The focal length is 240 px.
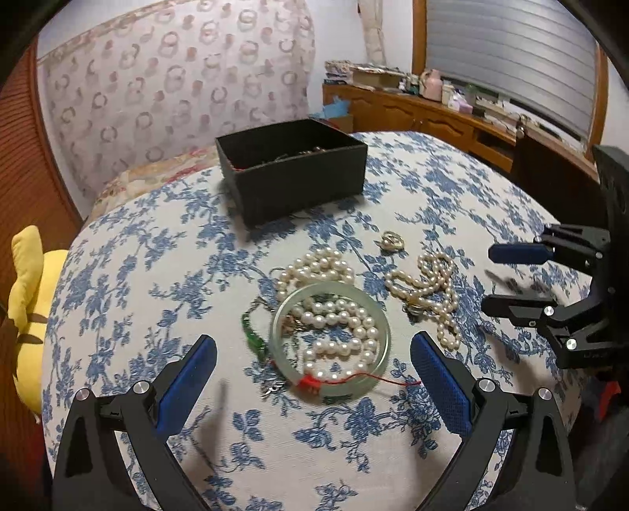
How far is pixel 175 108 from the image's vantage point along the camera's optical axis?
135.6 centimetres

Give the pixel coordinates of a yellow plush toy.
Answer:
(32, 295)

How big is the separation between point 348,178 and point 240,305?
15.5 cm

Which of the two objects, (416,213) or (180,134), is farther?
(180,134)

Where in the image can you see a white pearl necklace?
[338, 318]

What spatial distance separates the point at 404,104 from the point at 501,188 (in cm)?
137.8

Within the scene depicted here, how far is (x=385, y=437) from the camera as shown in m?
0.101

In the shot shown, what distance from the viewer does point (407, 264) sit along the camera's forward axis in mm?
181

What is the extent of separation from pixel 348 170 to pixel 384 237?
0.250 ft

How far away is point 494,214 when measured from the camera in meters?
0.233

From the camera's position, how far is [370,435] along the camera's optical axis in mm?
102

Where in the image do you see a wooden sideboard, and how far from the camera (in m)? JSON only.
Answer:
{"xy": [452, 118], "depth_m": 1.016}

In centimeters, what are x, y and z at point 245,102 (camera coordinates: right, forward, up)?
(-57.9, 162.4, 137.8)

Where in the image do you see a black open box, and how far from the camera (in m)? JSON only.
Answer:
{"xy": [299, 177], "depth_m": 0.199}

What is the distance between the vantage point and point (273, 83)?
1605 millimetres

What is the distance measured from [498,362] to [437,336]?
53 mm

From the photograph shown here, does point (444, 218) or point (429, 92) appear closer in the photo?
point (444, 218)

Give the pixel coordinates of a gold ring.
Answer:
(391,241)

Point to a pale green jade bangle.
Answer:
[377, 370]

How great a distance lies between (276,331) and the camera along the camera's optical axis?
134 millimetres

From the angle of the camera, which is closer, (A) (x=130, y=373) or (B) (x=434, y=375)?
(B) (x=434, y=375)

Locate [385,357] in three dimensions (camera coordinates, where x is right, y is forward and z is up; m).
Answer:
(0.040, 0.126, -0.051)

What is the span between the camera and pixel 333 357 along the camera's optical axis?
134 mm
